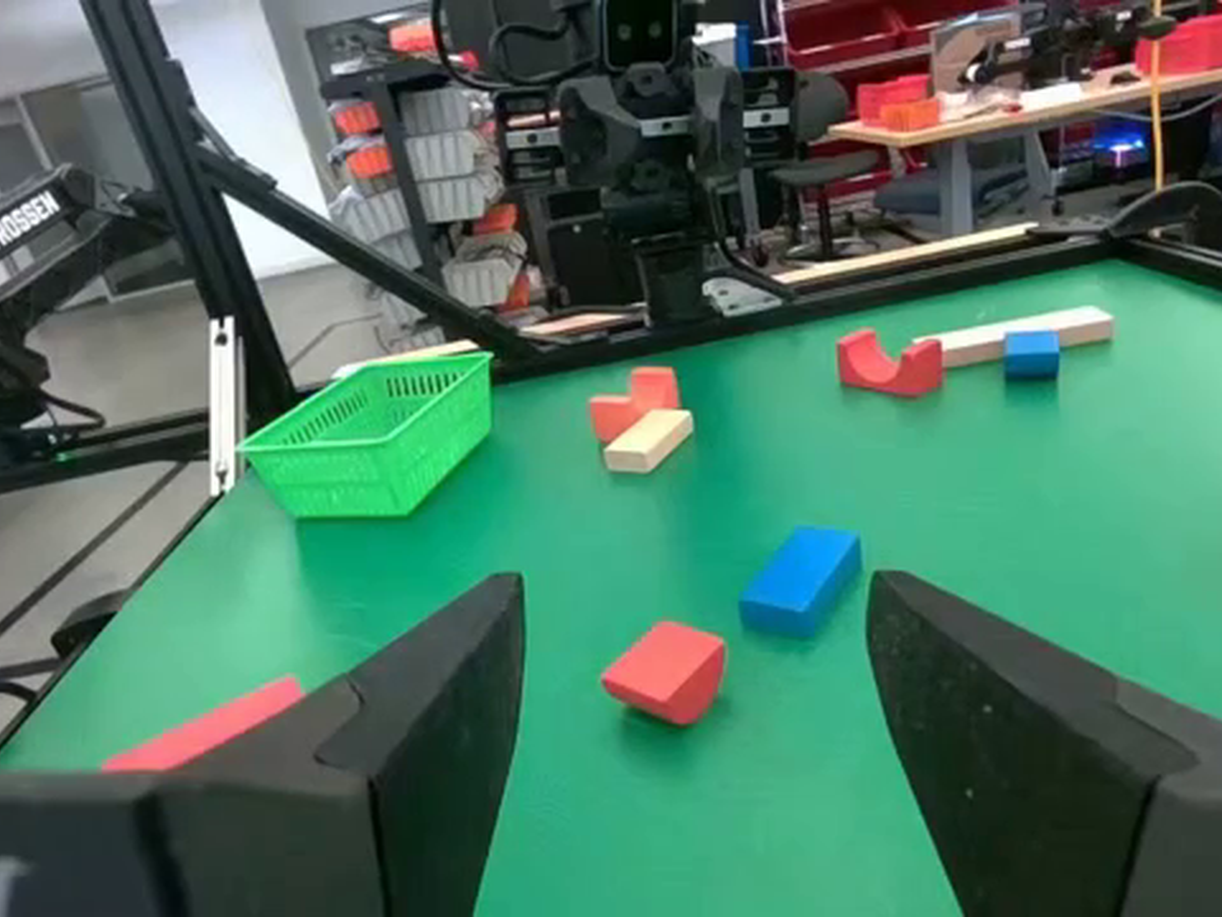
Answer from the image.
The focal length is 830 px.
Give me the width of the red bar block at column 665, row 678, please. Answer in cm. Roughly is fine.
4cm
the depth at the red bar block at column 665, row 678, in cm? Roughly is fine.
29cm
